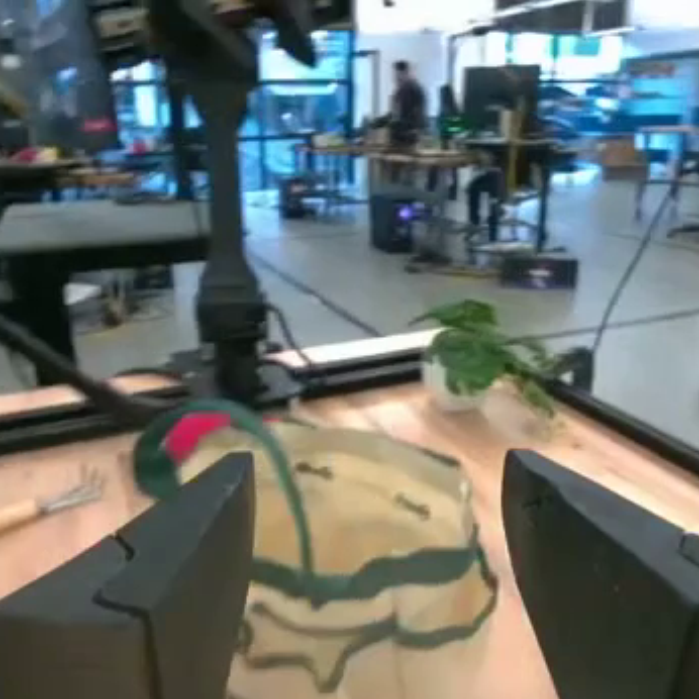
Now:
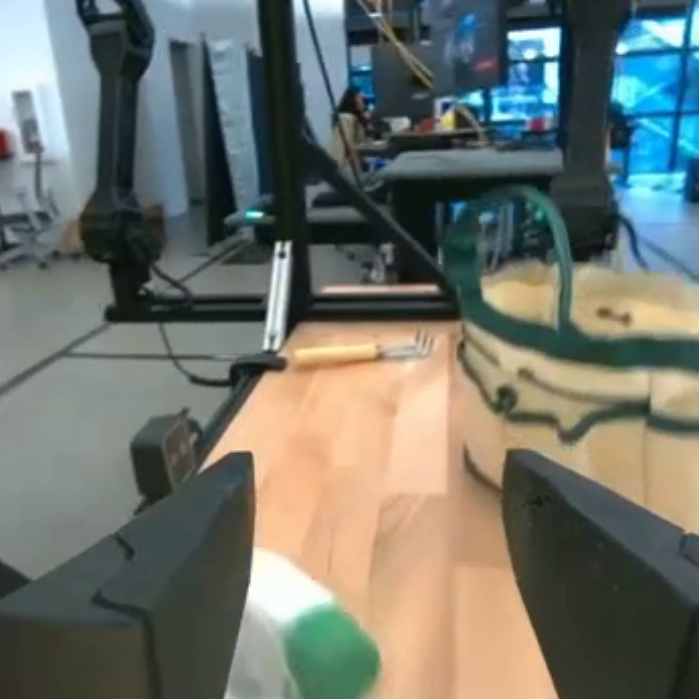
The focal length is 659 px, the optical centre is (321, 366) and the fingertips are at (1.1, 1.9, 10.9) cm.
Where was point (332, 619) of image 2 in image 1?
out of view
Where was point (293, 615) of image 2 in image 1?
out of view
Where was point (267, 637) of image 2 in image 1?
out of view
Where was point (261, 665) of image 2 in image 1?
out of view
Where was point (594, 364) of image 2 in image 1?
[341, 599]
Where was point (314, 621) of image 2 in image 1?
out of view
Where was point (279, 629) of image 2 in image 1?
out of view
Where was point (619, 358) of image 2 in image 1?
[365, 590]
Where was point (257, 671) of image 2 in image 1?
out of view
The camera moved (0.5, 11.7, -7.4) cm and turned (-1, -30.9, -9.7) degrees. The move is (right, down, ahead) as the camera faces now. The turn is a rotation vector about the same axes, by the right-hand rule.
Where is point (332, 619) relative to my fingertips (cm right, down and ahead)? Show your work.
In image 1: out of view, so can't triangulate
Depth: about 13.5 cm
Right of the camera = (x - centre x) * depth / focal length = (332 - 321) * 13.5 / 659 = 0.2 cm
Down from the camera = (y - centre y) * depth / focal length = (619 - 366) * 13.5 / 659 = 5.2 cm
Offset = (right, down, depth) - fingertips = (0.2, 5.2, 13.5) - (1.1, 1.9, 10.9) = (-0.9, 3.3, 2.6) cm
Would closing now pinch that exact spot? no
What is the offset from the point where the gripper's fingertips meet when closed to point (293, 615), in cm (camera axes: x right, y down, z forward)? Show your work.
In image 1: out of view, so can't triangulate
Depth: about 13.6 cm
Right of the camera = (x - centre x) * depth / focal length = (293 - 321) * 13.6 / 659 = -0.6 cm
Down from the camera = (y - centre y) * depth / focal length = (615 - 366) * 13.6 / 659 = 5.1 cm
Offset = (right, down, depth) - fingertips = (-0.6, 5.1, 13.6) - (1.1, 1.9, 10.9) = (-1.7, 3.2, 2.7) cm
Would closing now pinch that exact spot? no
